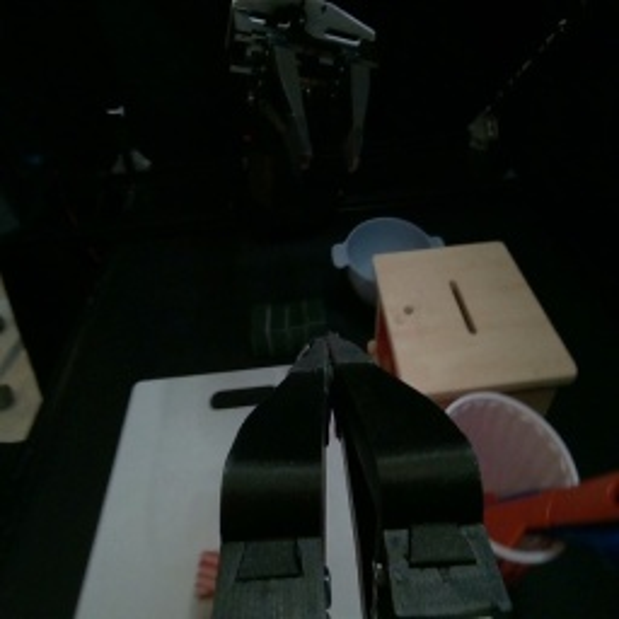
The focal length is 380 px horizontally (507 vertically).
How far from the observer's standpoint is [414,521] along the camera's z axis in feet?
0.237

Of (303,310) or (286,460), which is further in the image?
(303,310)

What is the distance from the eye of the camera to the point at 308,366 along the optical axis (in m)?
0.114

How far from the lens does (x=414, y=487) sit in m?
0.072

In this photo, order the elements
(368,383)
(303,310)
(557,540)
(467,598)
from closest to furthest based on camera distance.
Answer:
(467,598) < (368,383) < (557,540) < (303,310)

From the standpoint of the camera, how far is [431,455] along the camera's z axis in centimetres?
7.5

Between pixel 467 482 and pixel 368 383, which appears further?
pixel 368 383

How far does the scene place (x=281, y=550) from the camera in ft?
0.234

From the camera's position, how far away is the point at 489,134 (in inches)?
29.99

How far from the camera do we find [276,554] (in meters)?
0.071

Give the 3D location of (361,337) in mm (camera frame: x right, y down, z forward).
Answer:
(72, 20, 527)

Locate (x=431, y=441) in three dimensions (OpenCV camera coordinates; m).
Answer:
(0.025, 0.019, 0.078)

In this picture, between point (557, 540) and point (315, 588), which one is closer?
point (315, 588)

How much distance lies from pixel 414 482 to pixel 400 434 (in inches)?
0.40

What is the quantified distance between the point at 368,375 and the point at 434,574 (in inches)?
1.77

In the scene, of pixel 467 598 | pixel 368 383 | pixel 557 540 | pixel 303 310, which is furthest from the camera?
pixel 303 310

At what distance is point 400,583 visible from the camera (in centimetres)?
6.7

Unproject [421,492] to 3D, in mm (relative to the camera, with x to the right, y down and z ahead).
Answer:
(21, 25, 72)

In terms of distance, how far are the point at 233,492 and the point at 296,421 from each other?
0.066ft

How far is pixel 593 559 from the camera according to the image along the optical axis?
1.138 ft

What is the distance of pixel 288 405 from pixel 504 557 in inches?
9.14
